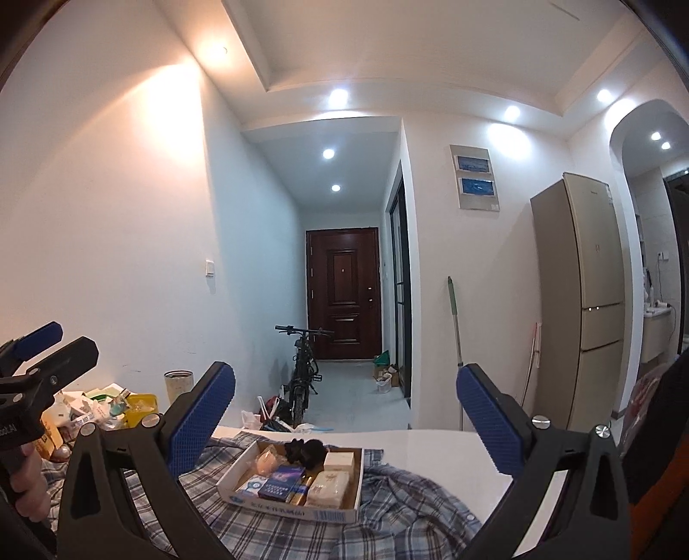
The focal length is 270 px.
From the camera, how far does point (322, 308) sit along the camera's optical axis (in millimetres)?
4345

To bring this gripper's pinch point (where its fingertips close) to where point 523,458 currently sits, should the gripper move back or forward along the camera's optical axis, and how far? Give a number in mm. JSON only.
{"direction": "back", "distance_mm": 77}

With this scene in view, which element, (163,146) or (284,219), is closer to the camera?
(163,146)

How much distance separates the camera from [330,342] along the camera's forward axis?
4.31 m

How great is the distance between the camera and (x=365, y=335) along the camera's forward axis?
14.077ft

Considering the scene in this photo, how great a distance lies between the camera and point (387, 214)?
3497mm

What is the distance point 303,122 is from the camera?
172.4 cm

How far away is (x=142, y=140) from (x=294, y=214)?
9.485ft

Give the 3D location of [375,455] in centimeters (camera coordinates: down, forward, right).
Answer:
(36.9, 49.5, 7.1)

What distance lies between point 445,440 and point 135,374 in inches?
43.08

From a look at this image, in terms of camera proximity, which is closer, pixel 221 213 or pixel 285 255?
pixel 221 213

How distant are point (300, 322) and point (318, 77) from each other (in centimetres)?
321.7

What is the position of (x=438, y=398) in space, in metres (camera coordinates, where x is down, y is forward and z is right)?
(0.715, 1.523, 0.611)

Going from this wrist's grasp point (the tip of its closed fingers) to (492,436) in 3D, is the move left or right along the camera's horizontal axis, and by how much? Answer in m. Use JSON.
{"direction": "right", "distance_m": 0.051}

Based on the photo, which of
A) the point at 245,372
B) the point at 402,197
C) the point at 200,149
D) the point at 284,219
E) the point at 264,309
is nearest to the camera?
the point at 200,149

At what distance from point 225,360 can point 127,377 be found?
87.1cm

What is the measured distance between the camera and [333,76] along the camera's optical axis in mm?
1337

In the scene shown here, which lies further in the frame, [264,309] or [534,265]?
[264,309]

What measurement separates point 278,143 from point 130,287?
6.004 ft

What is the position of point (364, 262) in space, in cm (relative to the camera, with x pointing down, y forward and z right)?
(-40.5, 434.3, 35.7)

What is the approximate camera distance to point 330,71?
133.7cm

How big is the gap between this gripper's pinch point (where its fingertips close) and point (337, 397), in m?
2.84

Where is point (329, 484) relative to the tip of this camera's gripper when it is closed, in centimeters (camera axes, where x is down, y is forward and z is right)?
(27.7, 20.7, -2.3)

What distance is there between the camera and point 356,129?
6.096 ft

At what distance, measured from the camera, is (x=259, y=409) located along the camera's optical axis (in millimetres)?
2037

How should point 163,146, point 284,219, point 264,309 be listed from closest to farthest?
point 163,146 < point 264,309 < point 284,219

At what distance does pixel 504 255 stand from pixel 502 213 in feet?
0.98
